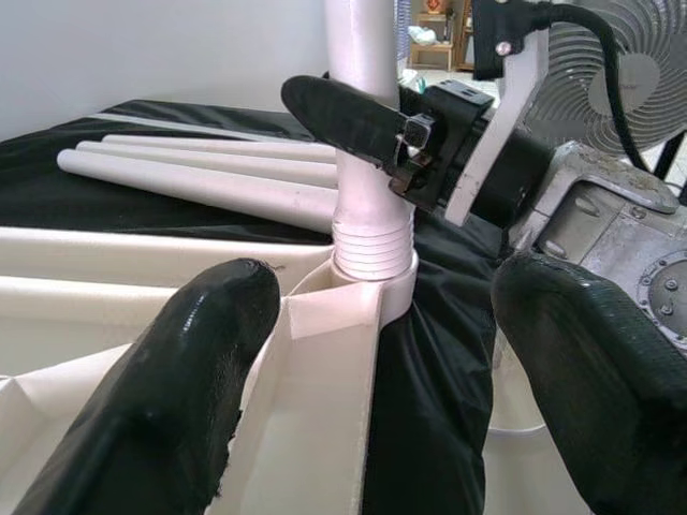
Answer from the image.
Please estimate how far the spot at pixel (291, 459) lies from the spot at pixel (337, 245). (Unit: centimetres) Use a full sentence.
distance from the spot at pixel (291, 459) to the spot at pixel (337, 245) is roughly 12.3 centimetres
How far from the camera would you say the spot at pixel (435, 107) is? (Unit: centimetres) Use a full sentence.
In this image, the depth of the spot at pixel (435, 107) is roughly 19.1 centimetres.
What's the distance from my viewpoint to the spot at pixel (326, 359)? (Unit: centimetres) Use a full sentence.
From where the picture was taken, the spot at pixel (326, 359) is about 20.8 centimetres away.
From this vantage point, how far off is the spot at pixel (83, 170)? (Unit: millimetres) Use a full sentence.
The camera is separated from the spot at pixel (83, 170) by 419 millimetres.
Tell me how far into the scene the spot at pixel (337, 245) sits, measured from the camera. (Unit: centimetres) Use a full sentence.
The z-distance from the camera to the spot at pixel (337, 245) is 25.4 centimetres.
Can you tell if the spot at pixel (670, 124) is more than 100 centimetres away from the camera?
nope
